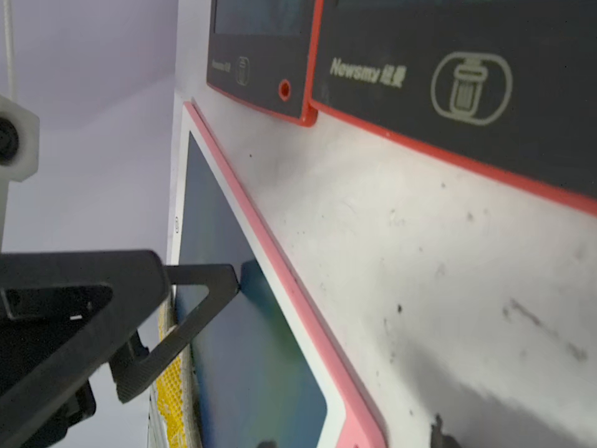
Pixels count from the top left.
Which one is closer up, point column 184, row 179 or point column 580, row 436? Looks like point column 580, row 436.
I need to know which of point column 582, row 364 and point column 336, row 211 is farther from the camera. Point column 336, row 211 is the more distant one.
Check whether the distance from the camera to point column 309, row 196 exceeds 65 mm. yes
